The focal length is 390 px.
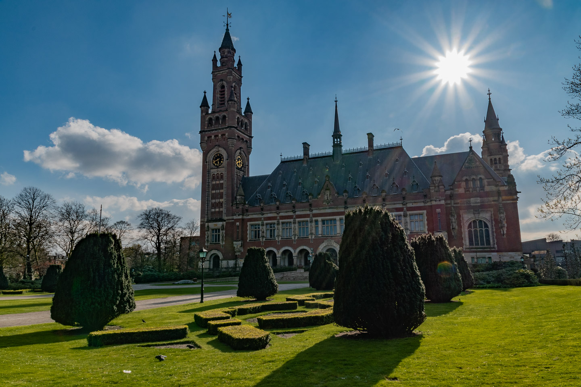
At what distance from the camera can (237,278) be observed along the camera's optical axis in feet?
172

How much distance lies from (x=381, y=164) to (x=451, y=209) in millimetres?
12454

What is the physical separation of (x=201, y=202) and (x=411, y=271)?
55.9 m

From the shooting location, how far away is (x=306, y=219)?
5803 cm

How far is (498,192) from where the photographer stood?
48156 mm

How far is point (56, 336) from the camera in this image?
45.7 feet

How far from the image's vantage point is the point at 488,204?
48.8 m

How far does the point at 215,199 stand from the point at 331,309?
49040 mm

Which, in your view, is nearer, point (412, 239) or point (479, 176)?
point (412, 239)

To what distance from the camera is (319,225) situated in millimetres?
57312

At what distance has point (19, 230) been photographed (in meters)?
54.1

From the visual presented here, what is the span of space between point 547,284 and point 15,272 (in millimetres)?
82675

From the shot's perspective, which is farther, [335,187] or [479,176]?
[335,187]

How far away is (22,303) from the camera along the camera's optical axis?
25812mm

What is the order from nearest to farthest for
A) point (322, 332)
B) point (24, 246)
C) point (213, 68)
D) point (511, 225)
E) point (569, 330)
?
point (569, 330) → point (322, 332) → point (511, 225) → point (24, 246) → point (213, 68)

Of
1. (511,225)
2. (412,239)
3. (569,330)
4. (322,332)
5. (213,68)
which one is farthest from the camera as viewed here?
(213,68)

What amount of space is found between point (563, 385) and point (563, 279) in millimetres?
26900

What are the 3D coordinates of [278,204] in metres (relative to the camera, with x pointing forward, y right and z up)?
(59.84, -1.85, -1.79)

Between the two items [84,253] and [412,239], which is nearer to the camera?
[84,253]

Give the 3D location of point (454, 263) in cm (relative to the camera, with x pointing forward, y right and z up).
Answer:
(2041, 867, -369)

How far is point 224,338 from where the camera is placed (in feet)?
40.1

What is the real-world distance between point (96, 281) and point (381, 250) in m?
10.5

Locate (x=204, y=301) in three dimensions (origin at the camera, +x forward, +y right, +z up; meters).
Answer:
(23.98, -5.34, -6.74)
